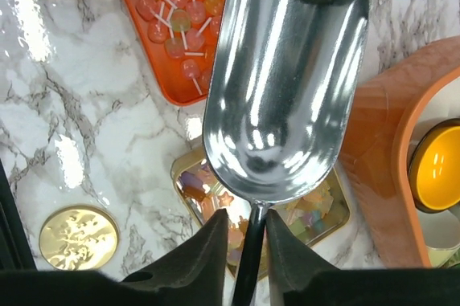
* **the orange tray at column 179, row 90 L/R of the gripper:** left
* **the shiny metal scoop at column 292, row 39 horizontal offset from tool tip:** 2.0 centimetres right
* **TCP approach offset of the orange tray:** 23.0 centimetres
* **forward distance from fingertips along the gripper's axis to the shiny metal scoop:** 4.6 centimetres
